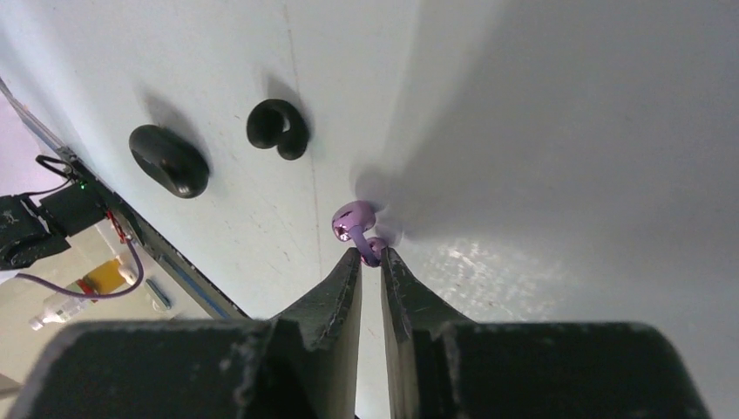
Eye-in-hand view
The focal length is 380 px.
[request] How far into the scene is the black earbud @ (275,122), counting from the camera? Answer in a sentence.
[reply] Relative to the camera, the black earbud @ (275,122) sits at a depth of 14.9 cm.
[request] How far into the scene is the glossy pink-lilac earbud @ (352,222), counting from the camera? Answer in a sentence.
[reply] Relative to the camera, the glossy pink-lilac earbud @ (352,222) sits at a depth of 15.2 cm.
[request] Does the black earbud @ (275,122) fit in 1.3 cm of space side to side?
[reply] no
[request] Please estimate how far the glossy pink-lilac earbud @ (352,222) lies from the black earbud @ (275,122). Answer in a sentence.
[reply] The direct distance between the glossy pink-lilac earbud @ (352,222) and the black earbud @ (275,122) works out to 5.0 cm.
